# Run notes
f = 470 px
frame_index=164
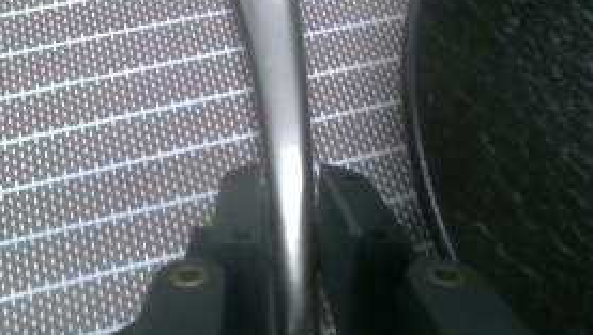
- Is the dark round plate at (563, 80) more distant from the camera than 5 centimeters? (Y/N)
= Y
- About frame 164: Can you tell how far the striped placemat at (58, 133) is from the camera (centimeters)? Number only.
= 11.1
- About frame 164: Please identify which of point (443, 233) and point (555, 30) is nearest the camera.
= point (443, 233)
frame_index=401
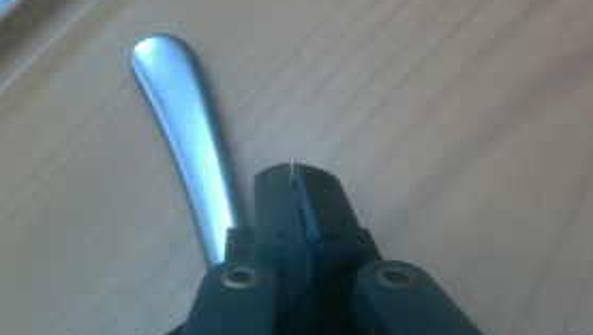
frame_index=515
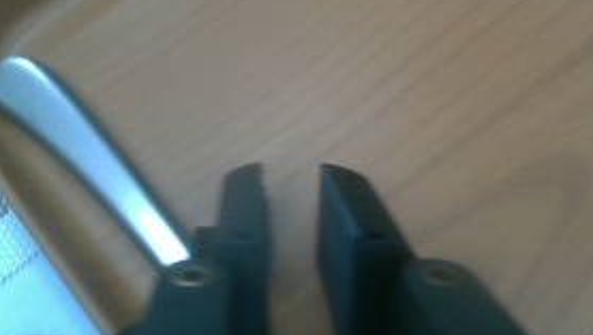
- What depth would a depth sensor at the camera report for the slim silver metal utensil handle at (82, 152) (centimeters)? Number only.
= 11.9
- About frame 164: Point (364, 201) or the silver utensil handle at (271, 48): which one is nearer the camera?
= point (364, 201)
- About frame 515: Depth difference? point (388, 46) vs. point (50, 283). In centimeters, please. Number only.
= 2.6
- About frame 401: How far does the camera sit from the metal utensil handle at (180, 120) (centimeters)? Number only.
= 12.4
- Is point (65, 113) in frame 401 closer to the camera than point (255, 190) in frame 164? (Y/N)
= N
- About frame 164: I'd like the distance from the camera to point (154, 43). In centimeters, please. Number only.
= 12.3
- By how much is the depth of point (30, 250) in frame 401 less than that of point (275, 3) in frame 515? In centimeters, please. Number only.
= 2.8
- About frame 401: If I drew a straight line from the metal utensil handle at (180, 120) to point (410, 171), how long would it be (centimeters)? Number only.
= 6.2
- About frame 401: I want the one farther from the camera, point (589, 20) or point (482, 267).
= point (589, 20)
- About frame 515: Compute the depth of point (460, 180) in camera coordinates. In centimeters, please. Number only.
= 12.9
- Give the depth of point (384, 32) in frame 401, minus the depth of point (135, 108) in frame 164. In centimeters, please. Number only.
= 2.1
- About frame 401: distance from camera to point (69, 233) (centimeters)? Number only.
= 11.6
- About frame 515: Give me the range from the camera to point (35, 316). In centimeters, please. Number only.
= 11.1
